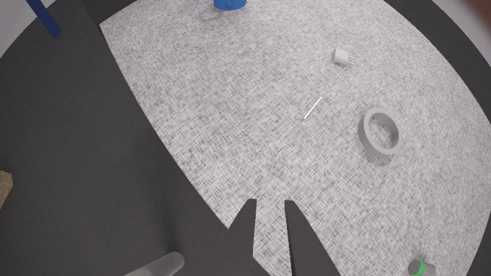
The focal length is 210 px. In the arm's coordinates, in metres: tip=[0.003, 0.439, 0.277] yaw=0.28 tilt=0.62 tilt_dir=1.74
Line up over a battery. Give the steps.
Battery: at (422, 269)
Going straight down, the gripper lands at: (255, 208)
Gap right in the picture ≈ 0.318 m
Gap up in the picture ≈ -0.129 m
Picture right, in the arm's axes = (cos(yaw), sin(yaw)) = (cos(0.28), sin(0.28)) = (0.961, 0.276)
Picture up, in the arm's axes = (-sin(yaw), cos(yaw)) = (-0.276, 0.961)
Move = gap right * picture right + gap up * picture up = 0.318 * (0.961, 0.276) + (-0.129) * (-0.276, 0.961) = (0.341, -0.036) m
Target = tip + move = (0.003, 0.439) + (0.341, -0.036) = (0.344, 0.403) m
Distance to move = sqrt(0.341^2 + (-0.036)^2) = 0.343 m
Lined up before the move (within 0.02 m)? 0.343 >= 0.02, so no
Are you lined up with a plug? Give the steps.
Plug: at (341, 56)
Going straight down, the gripper lands at: (255, 208)
Gap right in the picture ≈ 0.168 m
Gap up in the picture ≈ 0.315 m
Picture right, in the arm's axes = (cos(yaw), sin(yaw)) = (cos(0.28), sin(0.28)) = (0.961, 0.276)
Picture up, in the arm's axes = (-sin(yaw), cos(yaw)) = (-0.276, 0.961)
Move = gap right * picture right + gap up * picture up = 0.168 * (0.961, 0.276) + 0.315 * (-0.276, 0.961) = (0.075, 0.349) m
Target = tip + move = (0.003, 0.439) + (0.075, 0.349) = (0.078, 0.788) m
Distance to move = sqrt(0.075^2 + 0.349^2) = 0.357 m
Lined up (within 0.02 m)? 0.357 >= 0.02, so no
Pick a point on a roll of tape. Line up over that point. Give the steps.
Roll of tape: at (391, 126)
Going straight down, the gripper lands at: (255, 208)
Gap right in the picture ≈ 0.268 m
Gap up in the picture ≈ 0.163 m
Picture right, in the arm's axes = (cos(yaw), sin(yaw)) = (cos(0.28), sin(0.28)) = (0.961, 0.276)
Picture up, in the arm's axes = (-sin(yaw), cos(yaw)) = (-0.276, 0.961)
Move = gap right * picture right + gap up * picture up = 0.268 * (0.961, 0.276) + 0.163 * (-0.276, 0.961) = (0.213, 0.231) m
Target = tip + move = (0.003, 0.439) + (0.213, 0.231) = (0.216, 0.670) m
Distance to move = sqrt(0.213^2 + 0.231^2) = 0.314 m
Lined up before the move (within 0.02 m)? 0.314 >= 0.02, so no
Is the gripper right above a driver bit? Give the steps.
Driver bit: at (312, 108)
Going straight down, the gripper lands at: (255, 208)
Gap right in the picture ≈ 0.094 m
Gap up in the picture ≈ 0.180 m
Picture right, in the arm's axes = (cos(yaw), sin(yaw)) = (cos(0.28), sin(0.28)) = (0.961, 0.276)
Picture up, in the arm's axes = (-sin(yaw), cos(yaw)) = (-0.276, 0.961)
Move = gap right * picture right + gap up * picture up = 0.094 * (0.961, 0.276) + 0.180 * (-0.276, 0.961) = (0.041, 0.199) m
Target = tip + move = (0.003, 0.439) + (0.041, 0.199) = (0.044, 0.638) m
Distance to move = sqrt(0.041^2 + 0.199^2) = 0.203 m
Lined up (within 0.02 m)? 0.203 >= 0.02, so no
